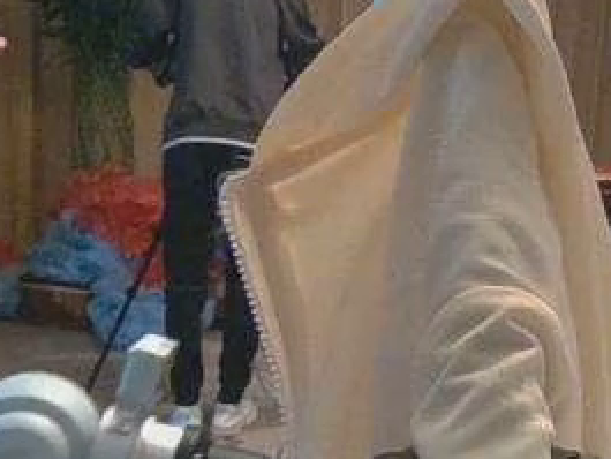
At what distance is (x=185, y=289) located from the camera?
110.18 inches

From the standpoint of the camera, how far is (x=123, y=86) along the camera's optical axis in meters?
4.64

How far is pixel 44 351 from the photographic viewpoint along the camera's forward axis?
12.009 ft

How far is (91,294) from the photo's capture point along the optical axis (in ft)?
12.97

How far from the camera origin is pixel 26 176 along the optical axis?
483.2cm

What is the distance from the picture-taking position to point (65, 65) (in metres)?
4.77

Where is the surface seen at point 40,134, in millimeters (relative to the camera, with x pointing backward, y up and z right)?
(-4810, 473, -1316)

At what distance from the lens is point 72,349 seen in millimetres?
3707

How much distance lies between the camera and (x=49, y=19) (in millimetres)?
4551

